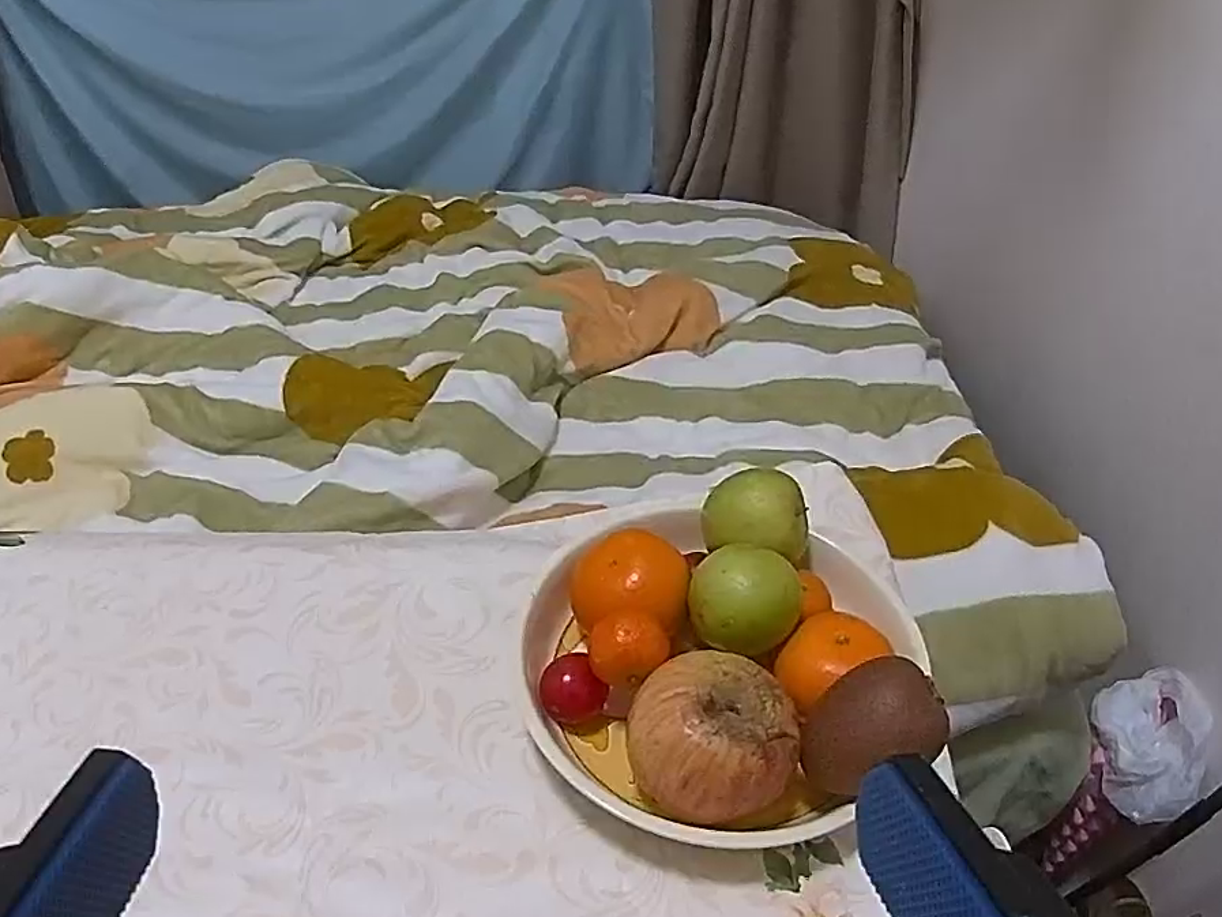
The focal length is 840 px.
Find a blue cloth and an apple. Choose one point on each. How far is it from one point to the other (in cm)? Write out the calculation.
Blue cloth: at (448, 29), depth ≈ 133.9 cm
Apple: at (759, 508), depth ≈ 38.9 cm
Offset across the image ≈ 92.8 cm
Depth offset = 133.9 - 38.9 = 95.0 cm
Distance = sqrt(offset across the image^2 + depth offset^2) = sqrt(92.8^2 + 95.0^2) = 132.8 cm
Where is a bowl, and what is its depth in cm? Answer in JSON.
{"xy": [857, 587], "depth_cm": 40.4}
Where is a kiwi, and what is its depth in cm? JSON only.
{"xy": [880, 711], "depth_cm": 29.7}
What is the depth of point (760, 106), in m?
1.27
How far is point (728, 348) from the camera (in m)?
0.95
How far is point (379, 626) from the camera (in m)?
0.43
